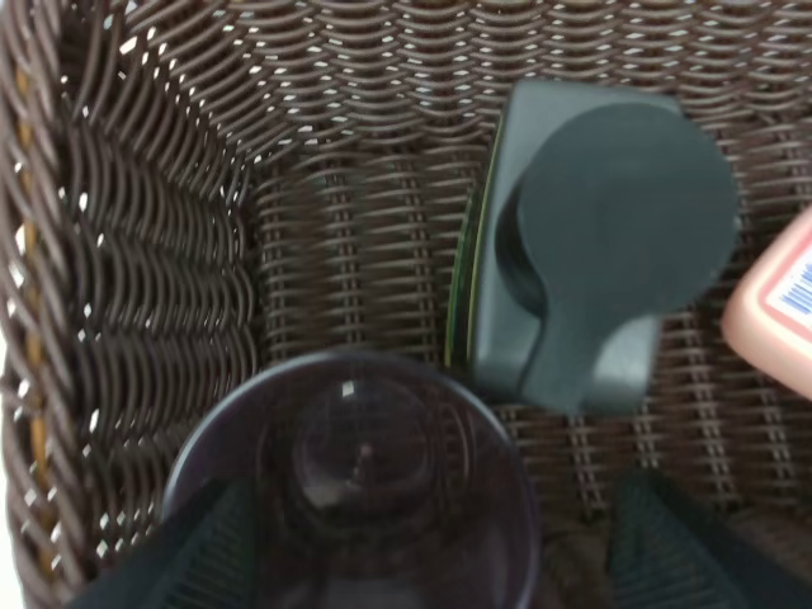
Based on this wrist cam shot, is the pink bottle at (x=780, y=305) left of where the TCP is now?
No

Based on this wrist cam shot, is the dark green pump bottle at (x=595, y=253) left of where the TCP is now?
No

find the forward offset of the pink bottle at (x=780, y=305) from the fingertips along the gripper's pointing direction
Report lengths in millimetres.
84 mm forward.

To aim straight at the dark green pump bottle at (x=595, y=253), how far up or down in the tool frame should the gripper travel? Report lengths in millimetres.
Jog 41 mm up.

